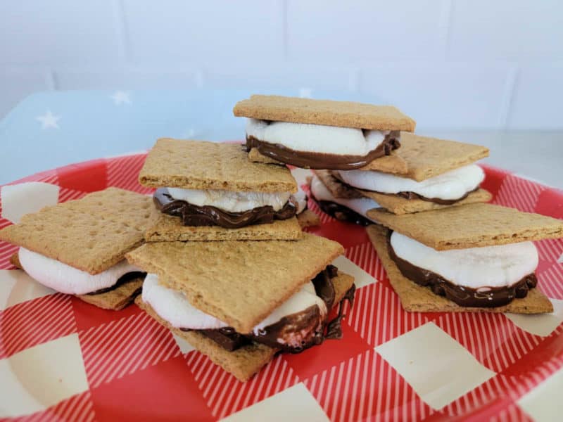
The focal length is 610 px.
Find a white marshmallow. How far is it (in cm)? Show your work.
Position in the image: (205, 321)
Edge pixels: (143, 300), (326, 309)
Apparent span = sqrt((326 - 143)^2 + (309 - 300)^2) = 183 px
Physical span: about 5.9 cm
Distance from the camera = focal length * physical span / apparent span = 610 * 5.9 / 183 = 19.7 cm
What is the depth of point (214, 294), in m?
0.186
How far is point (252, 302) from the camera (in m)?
0.182
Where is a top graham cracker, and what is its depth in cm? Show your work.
Position in the image: (236, 273)
Edge pixels: (129, 261), (342, 252)
Apparent span = sqrt((342 - 129)^2 + (261 - 252)^2) = 213 px
Physical span: about 6.9 cm
Distance from the camera = focal length * physical span / apparent span = 610 * 6.9 / 213 = 19.8 cm
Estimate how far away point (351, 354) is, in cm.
20.1
